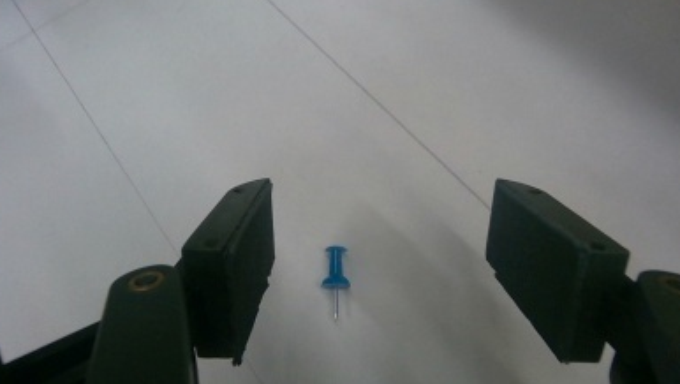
The blue pushpin seen at [335, 272] is how far from the camera, in cm?
Answer:
12.1 centimetres
How far from the camera would you say the point at [305, 173] is, in cm?
Answer:
14.2 centimetres
Is the point at [455, 106] less than 8.5 centimetres from the camera? Write 1 for yes and 0 for no.
Answer:
0
Give the depth of the point at [522, 335] relative to the camera. In cm, please.
Answer:
11.6 centimetres
Tell me the distance from the camera to the point at [25, 242]. In cm, please.
Answer:
14.1 centimetres
What's the camera's distance to the point at [510, 117], in cm?
Answer:
14.2 centimetres
